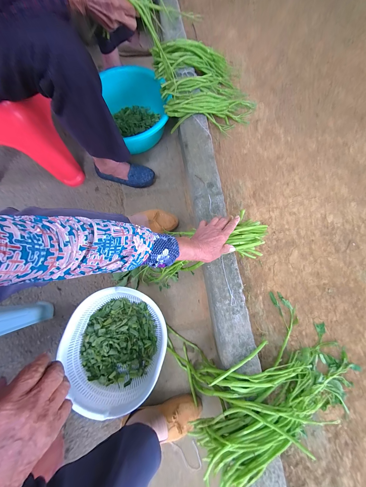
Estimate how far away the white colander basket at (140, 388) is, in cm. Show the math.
Endpoints: (111, 287), (111, 419)
True size: about 39.3 cm
Size in pixels = 419 - 287 = 132 px
Focal length: about 190 px
Depth = focal length * true size / size in pixels = 190 * 39.3 / 132 = 56.6 cm
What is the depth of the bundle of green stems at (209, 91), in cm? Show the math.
Endpoints: (165, 105), (254, 105)
True size: about 32.5 cm
Size in pixels = 254 - 165 = 89 px
Depth = focal length * true size / size in pixels = 190 * 32.5 / 89 = 69.4 cm
